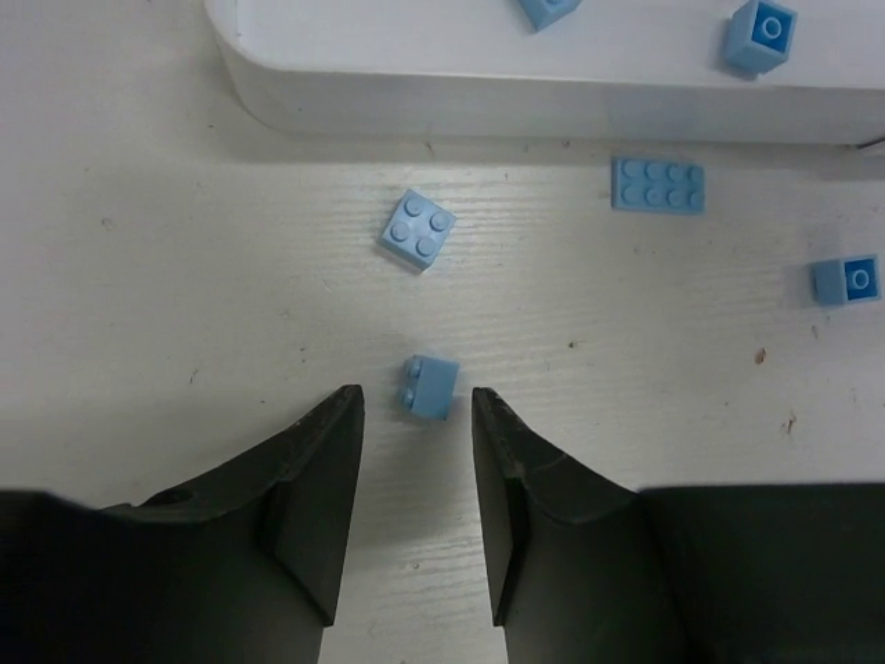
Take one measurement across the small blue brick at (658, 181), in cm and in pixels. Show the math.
Physical size ≈ 1.6 cm
Edges: (656, 212), (660, 161)
Size in the image = √((660 − 656)² + (212 − 161)²) = 51 px
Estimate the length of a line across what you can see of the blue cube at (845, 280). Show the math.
Physical size ≈ 1.5 cm
Edges: (844, 259), (848, 302)
Size in the image = √((848 − 844)² + (302 − 259)²) = 43 px
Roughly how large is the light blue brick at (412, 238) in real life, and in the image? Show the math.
Physical size ≈ 1.7 cm
Edges: (401, 258), (433, 203)
Size in the image = √((433 − 401)² + (258 − 203)²) = 64 px
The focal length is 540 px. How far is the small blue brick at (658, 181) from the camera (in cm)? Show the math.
Distance = focal length × physical size / size in the image = 540 × 1.6 / 51 = 16.9 cm
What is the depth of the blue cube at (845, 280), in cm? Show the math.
Distance = focal length × physical size / size in the image = 540 × 1.5 / 43 = 18.8 cm
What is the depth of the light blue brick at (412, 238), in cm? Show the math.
Distance = focal length × physical size / size in the image = 540 × 1.7 / 64 = 14.3 cm
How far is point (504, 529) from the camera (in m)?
0.09
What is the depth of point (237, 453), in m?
0.15
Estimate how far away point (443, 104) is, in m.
0.14
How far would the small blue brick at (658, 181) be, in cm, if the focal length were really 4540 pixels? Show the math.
Distance = focal length × physical size / size in the image = 4540 × 1.6 / 51 = 142.4 cm
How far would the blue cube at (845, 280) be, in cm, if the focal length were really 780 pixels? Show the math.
Distance = focal length × physical size / size in the image = 780 × 1.5 / 43 = 27.2 cm
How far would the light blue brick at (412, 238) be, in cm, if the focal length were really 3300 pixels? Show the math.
Distance = focal length × physical size / size in the image = 3300 × 1.7 / 64 = 87.7 cm
